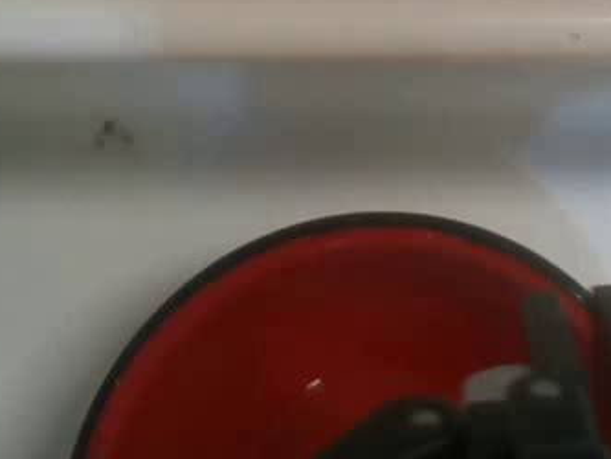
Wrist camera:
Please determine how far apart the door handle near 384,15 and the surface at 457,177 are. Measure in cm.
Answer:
13.2
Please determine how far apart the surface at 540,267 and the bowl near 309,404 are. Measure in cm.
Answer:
7.8
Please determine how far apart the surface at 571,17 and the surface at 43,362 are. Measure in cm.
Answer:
19.2
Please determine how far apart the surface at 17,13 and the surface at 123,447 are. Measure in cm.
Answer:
12.2
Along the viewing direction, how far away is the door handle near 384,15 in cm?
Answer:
22.2
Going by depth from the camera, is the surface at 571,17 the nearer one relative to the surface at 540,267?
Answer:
Yes.
